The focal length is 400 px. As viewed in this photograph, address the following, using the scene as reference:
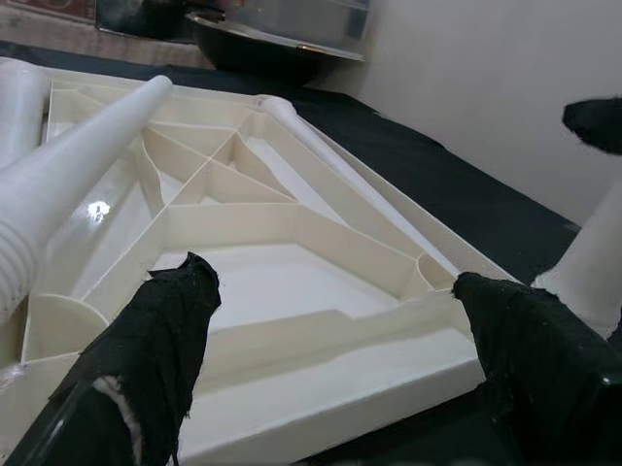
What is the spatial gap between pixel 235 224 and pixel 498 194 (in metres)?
0.43

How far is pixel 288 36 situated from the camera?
2.767 feet

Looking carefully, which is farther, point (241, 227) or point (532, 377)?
point (241, 227)

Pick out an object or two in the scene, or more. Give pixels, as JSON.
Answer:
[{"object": "ribbed underside", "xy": [243, 282]}]

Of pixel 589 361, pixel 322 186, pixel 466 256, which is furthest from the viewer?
pixel 322 186

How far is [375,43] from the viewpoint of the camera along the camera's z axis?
0.90 m

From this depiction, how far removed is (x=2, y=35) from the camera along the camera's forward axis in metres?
0.90

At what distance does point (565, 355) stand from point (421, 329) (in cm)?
16.5

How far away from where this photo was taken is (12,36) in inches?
35.76

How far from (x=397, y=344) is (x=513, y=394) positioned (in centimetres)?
13.6

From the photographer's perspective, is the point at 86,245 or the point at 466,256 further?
the point at 466,256

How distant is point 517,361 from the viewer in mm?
78

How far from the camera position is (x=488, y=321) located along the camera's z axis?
8.8cm

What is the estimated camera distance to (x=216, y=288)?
0.10 m

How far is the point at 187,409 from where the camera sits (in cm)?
7.7

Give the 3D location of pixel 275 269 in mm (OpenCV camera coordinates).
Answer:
(-26, 24, 262)

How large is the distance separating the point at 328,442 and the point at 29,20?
115.6cm

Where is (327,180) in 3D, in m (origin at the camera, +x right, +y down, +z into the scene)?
(0.011, -0.051, 0.377)
